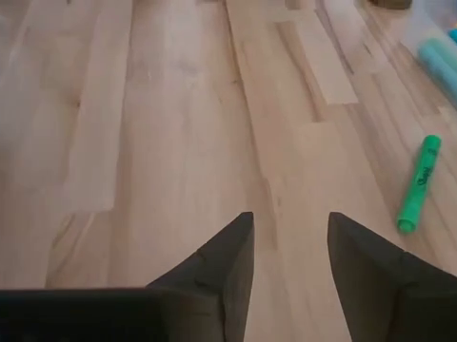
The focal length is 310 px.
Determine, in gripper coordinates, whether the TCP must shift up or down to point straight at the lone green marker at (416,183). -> You'd move down.
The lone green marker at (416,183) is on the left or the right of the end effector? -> For the lone green marker at (416,183), it's right.
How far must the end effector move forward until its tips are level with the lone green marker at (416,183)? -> Around 17.7 centimeters forward.
